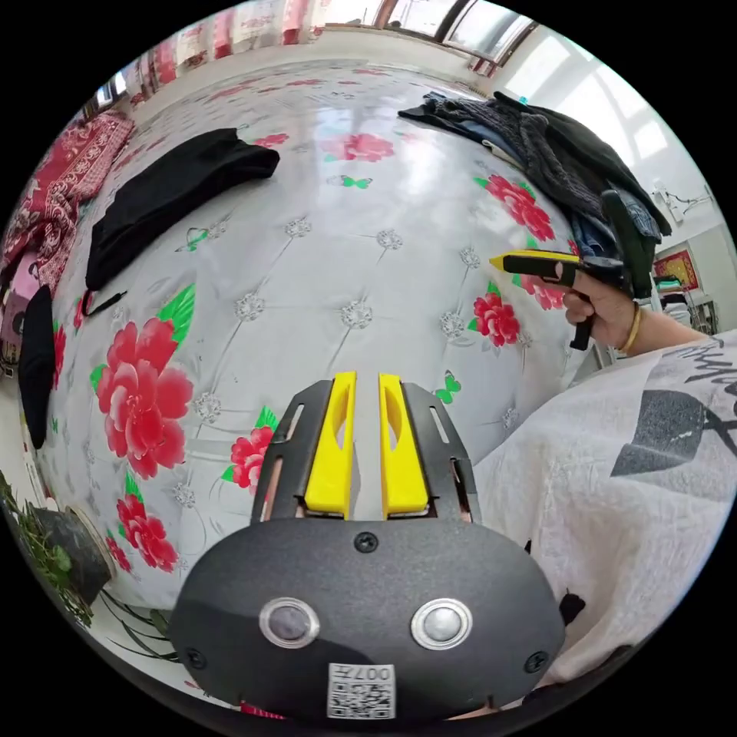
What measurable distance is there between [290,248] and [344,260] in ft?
0.234

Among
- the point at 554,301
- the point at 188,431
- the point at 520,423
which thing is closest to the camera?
the point at 188,431

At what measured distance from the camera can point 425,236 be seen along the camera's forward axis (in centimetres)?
27.2

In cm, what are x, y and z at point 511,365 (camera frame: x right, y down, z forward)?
(19.7, -1.2, 26.6)

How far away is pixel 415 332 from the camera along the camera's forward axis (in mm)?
250

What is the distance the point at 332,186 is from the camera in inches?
10.08

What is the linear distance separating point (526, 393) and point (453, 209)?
322 millimetres

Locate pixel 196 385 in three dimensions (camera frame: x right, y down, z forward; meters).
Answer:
(-0.199, 0.012, 0.197)

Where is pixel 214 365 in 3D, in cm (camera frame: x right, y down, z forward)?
(-17.5, -1.0, 20.3)

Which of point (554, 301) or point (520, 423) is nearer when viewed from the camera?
point (520, 423)

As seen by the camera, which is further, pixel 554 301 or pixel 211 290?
pixel 554 301

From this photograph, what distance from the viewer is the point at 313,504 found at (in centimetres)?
5.9

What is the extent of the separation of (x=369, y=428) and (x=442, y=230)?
0.999 feet

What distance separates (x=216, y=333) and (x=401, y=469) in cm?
24.5

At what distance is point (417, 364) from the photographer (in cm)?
24.5

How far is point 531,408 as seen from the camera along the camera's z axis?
259mm

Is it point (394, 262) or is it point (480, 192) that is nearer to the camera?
point (394, 262)

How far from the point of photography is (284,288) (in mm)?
227

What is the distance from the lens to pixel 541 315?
0.961 feet

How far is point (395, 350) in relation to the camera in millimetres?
243

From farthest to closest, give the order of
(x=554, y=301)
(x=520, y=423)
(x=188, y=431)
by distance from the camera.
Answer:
(x=554, y=301)
(x=520, y=423)
(x=188, y=431)

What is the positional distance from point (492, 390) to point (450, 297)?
0.134 meters

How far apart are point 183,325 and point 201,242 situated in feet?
0.412
